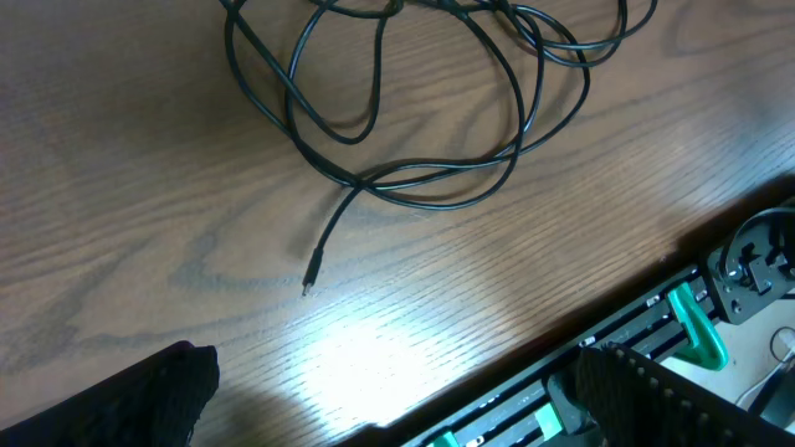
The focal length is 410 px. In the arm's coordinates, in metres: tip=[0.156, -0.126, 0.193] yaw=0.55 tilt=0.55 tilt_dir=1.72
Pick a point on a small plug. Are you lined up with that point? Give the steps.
Small plug: at (313, 268)
Going straight down, the gripper lands at: (331, 282)
Gap right in the image ~ -0.013 m
Gap up in the image ~ 0.010 m
Image right, in the arm's axes = (cos(yaw), sin(yaw)) = (cos(0.55), sin(0.55)) = (0.853, 0.523)
Image up, in the arm's axes = (-sin(yaw), cos(yaw)) = (-0.523, 0.853)
Move = gap right * image right + gap up * image up = -0.013 * (0.853, 0.523) + 0.010 * (-0.523, 0.853) = (-0.016, 0.002) m
New position = tip + move = (0.156, -0.126) + (-0.016, 0.002) = (0.140, -0.124) m
Length of the move = sqrt((-0.016)**2 + 0.002**2) = 0.016 m
Lined up (within 0.02 m)? 0.016 < 0.02, so yes
